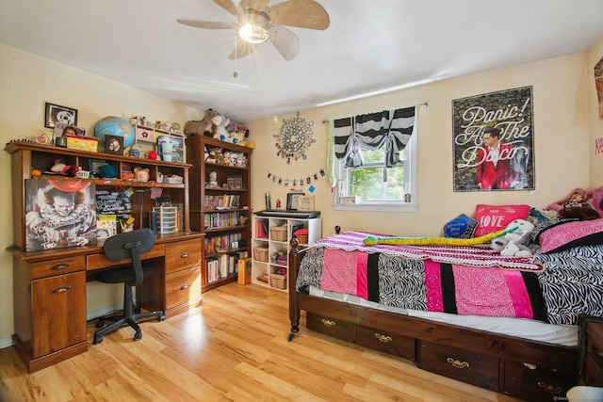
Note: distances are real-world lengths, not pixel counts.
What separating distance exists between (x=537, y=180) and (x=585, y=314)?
4.69 feet

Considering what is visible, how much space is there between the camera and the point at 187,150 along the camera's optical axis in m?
3.29

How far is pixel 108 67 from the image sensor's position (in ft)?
7.68

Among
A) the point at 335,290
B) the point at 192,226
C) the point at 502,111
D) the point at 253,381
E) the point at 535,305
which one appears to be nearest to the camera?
the point at 535,305

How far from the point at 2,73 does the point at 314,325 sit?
331 centimetres

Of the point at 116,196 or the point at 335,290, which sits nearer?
the point at 335,290

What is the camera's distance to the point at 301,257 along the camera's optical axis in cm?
221

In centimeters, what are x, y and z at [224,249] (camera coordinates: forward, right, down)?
(353, -111, 70)

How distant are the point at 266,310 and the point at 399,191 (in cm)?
203

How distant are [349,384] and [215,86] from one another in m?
3.05

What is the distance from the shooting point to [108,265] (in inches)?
81.1

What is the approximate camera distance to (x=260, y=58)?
222 cm

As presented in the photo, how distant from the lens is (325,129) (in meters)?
3.30

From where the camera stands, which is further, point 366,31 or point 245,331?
point 245,331

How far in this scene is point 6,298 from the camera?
6.60 ft

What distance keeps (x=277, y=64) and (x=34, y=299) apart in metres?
2.65

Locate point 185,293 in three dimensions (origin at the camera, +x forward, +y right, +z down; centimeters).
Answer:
(260, -124, 98)

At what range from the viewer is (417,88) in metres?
2.72

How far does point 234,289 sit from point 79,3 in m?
3.05

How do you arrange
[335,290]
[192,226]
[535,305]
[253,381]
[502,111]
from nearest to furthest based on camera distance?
[535,305], [253,381], [335,290], [502,111], [192,226]

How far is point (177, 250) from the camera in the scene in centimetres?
253

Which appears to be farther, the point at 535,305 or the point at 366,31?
the point at 366,31

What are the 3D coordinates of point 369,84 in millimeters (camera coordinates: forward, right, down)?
(2713, 761, -1302)
